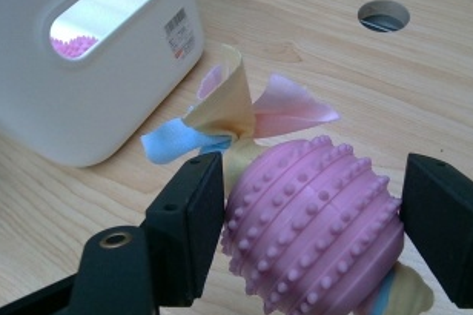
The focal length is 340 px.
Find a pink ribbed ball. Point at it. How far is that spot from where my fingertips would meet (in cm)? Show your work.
Where the fingertips would meet: at (313, 185), depth ≈ 11.2 cm
Pink ribbed ball: at (312, 234), depth ≈ 8.0 cm
Forward = object depth - fingertip depth = 8.0 - 11.2 = -3.2 cm
Right of the fingertips ≈ -0.3 cm
Down from the fingertips ≈ 1.0 cm
Total distance = √(forward² + right² + down²) = √((-3.2)² + (-0.3)² + 1.0²) = 3.4 cm
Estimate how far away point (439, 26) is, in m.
0.31
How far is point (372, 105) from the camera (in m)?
0.27
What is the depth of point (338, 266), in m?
0.08
